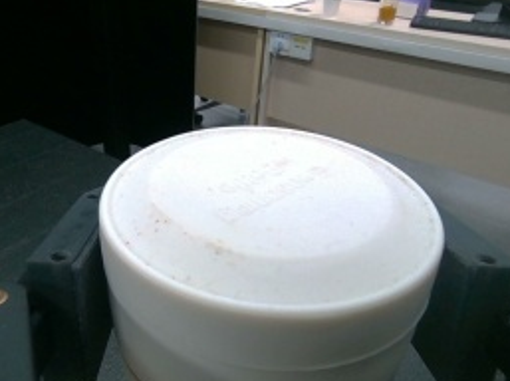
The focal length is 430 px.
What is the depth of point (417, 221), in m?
0.075
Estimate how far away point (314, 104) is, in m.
1.847
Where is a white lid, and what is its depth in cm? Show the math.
Location: (272, 209)
Edge pixels: (106, 273), (435, 273)
Span in the image = 435 - 106 = 329 px
Physical span ~ 5.2 cm
Depth = focal length * physical span / span in the image = 430 * 5.2 / 329 = 6.8 cm
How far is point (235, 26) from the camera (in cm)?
193.6
